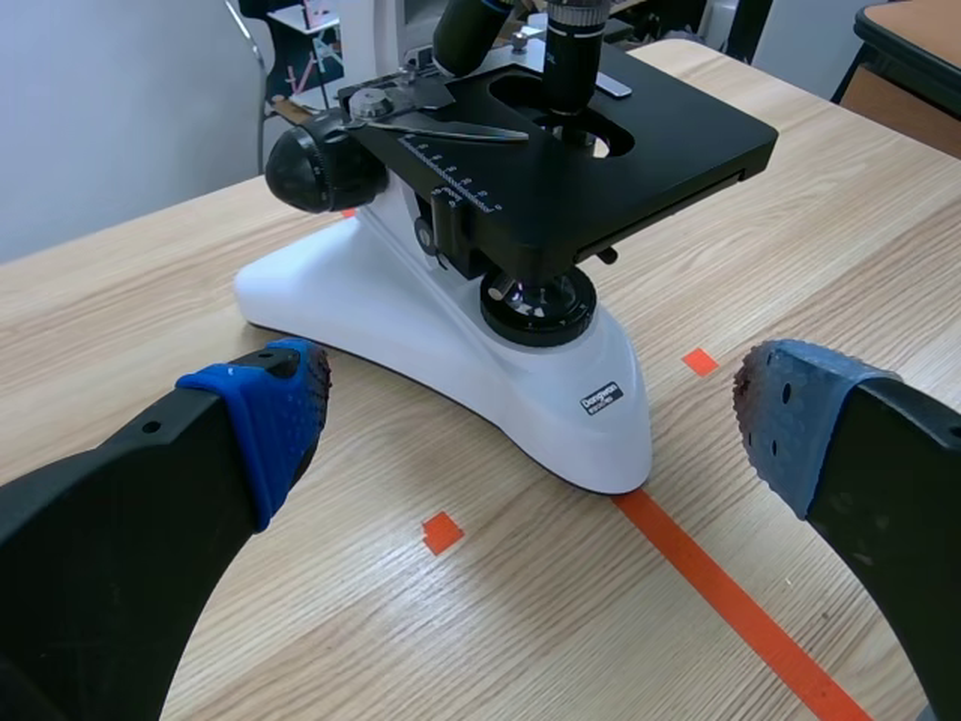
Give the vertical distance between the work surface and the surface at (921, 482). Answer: around 24 centimeters
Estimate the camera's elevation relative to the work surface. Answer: around 31 centimeters
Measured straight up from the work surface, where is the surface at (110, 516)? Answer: around 25 centimeters
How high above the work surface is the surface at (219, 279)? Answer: around 0 centimeters
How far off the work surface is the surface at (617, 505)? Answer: around 0 centimeters
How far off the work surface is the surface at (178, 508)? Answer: around 24 centimeters
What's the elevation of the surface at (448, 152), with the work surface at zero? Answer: around 19 centimeters
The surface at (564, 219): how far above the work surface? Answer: around 19 centimeters
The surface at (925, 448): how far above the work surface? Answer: around 25 centimeters
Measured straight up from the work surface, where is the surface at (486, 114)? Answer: around 19 centimeters
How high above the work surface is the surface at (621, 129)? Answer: around 19 centimeters
